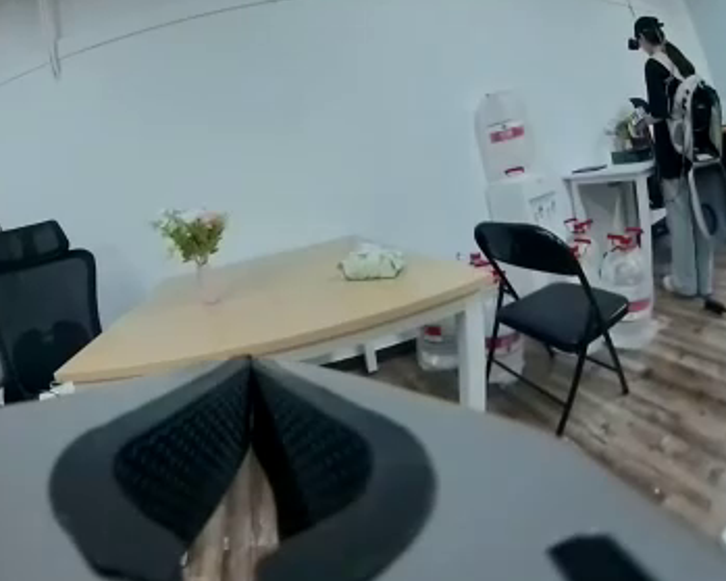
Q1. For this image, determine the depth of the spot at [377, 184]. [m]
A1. 1.595 metres from the camera.

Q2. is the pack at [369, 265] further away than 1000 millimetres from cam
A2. No.

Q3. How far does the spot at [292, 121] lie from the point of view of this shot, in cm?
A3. It's 137.6 centimetres away.

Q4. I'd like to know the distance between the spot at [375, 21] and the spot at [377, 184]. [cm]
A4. Estimated: 93.6 centimetres.

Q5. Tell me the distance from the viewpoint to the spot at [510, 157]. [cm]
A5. 160.6 centimetres from the camera.

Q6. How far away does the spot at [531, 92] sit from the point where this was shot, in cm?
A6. It's about 179.0 centimetres away.

